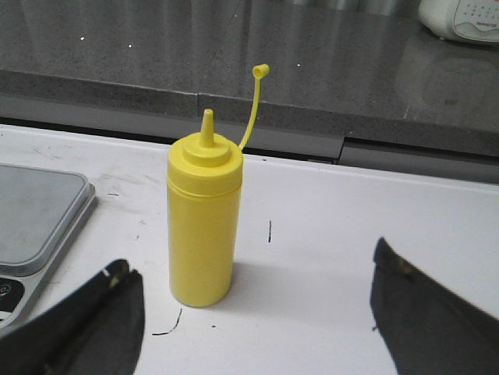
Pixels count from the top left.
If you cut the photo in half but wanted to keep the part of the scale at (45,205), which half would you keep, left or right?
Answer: left
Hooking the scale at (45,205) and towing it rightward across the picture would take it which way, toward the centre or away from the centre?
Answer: toward the centre
